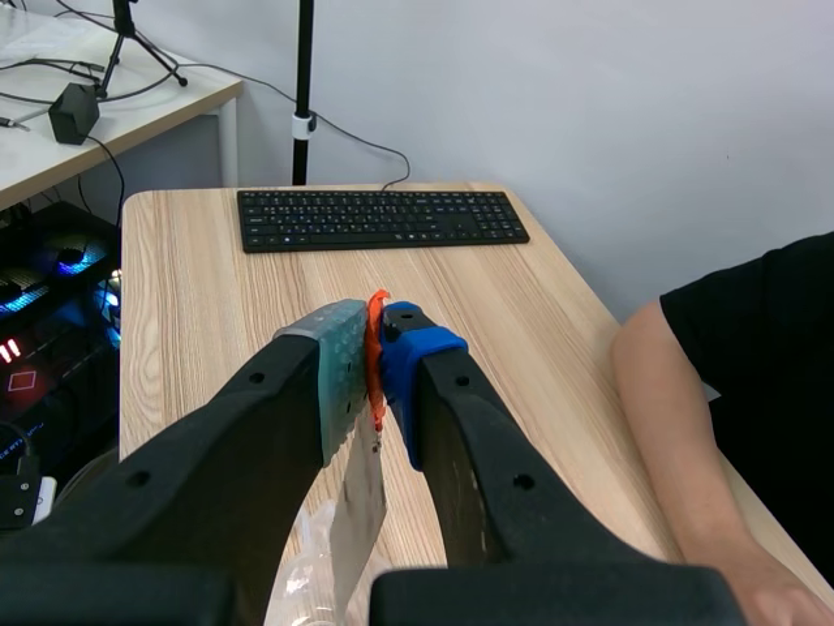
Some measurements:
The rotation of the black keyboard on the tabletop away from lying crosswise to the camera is 16 deg.
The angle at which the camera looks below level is 45 deg.
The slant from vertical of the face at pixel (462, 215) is 88 deg.
